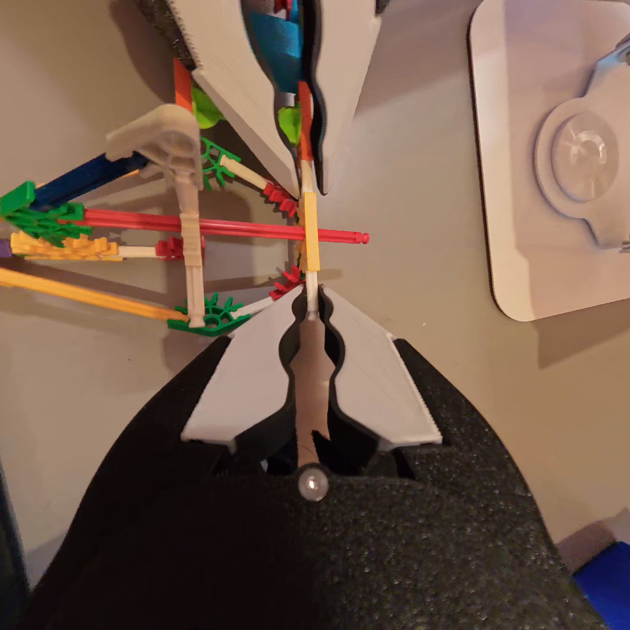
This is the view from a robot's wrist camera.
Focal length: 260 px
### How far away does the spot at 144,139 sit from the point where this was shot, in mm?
~77 mm

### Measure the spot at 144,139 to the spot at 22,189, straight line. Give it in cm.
~5.2 cm

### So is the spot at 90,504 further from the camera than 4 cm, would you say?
yes

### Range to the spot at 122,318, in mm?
~145 mm

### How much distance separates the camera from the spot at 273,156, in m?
~0.113 m

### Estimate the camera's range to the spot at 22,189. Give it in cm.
~9.0 cm

